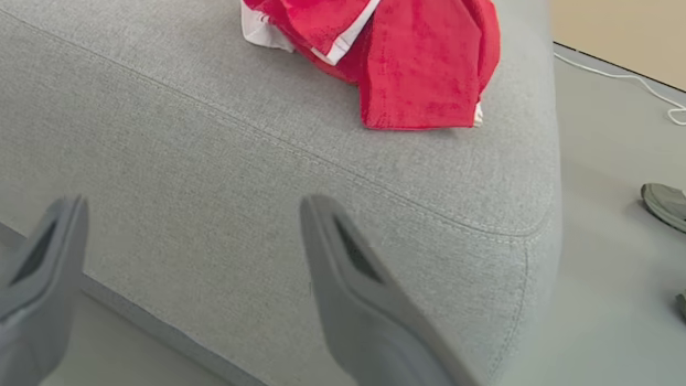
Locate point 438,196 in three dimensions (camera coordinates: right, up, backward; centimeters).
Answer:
(6.5, -0.3, -40.4)

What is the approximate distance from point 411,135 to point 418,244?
83mm

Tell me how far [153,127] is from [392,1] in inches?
7.96

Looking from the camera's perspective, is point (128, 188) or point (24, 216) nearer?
point (128, 188)

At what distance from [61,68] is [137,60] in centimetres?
7.0

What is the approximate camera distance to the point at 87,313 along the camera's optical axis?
600mm

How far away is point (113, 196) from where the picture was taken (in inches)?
17.12

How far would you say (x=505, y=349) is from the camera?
1.439 ft

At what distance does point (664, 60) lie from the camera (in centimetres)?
211.8

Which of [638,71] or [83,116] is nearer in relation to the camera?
[83,116]

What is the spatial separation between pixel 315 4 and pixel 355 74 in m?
0.062

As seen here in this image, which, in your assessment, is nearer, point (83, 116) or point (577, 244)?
point (83, 116)

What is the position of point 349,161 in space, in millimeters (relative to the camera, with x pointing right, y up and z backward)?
(4, 23, -402)

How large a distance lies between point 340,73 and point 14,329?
0.387m

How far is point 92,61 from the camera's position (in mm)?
411

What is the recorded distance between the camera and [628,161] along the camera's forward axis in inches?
59.87

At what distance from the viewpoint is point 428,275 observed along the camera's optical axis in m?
0.403

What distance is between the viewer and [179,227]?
429 mm

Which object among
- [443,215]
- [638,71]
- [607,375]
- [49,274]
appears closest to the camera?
[49,274]

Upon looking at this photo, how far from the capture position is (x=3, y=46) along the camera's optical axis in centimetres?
41.9

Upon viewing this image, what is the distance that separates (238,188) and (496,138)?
0.683 ft

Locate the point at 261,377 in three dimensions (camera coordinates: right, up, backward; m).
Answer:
(-0.074, -0.172, -0.498)

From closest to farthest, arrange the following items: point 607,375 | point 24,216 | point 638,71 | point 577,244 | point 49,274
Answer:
point 49,274 → point 24,216 → point 607,375 → point 577,244 → point 638,71
